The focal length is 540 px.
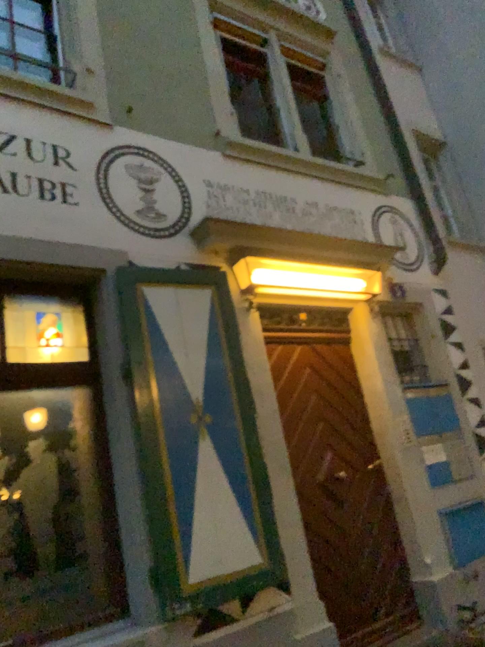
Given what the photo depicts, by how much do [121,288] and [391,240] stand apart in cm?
277

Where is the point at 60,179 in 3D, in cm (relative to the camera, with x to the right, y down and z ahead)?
(-108, -82, 325)

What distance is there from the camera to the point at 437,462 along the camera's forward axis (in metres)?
4.35

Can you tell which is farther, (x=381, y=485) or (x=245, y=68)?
(x=245, y=68)

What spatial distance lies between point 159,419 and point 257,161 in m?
2.36

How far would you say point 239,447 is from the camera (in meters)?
3.20

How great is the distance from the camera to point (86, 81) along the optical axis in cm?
362

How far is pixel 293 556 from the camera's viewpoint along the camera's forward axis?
3.27 metres

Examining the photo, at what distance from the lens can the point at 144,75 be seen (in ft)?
13.1

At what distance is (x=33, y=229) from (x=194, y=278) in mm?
993

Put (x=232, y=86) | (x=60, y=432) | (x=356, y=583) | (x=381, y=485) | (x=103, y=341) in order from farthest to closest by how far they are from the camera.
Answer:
(x=232, y=86) > (x=381, y=485) > (x=356, y=583) > (x=103, y=341) > (x=60, y=432)

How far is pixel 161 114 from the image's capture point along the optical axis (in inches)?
155

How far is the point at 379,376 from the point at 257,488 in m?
1.63

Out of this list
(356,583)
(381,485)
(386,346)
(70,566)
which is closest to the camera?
(70,566)

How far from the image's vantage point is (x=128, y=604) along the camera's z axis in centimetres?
282

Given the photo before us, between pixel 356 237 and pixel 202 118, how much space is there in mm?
1600

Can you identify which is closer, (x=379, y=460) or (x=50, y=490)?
(x=50, y=490)

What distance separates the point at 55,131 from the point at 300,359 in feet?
7.54

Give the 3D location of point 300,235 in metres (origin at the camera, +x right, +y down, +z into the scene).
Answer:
(0.45, -0.62, 4.15)

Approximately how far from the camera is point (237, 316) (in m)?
3.60

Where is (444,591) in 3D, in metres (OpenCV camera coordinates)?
(1.46, 1.98, 3.91)

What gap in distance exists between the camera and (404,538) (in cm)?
401

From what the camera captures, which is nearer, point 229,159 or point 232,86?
point 229,159
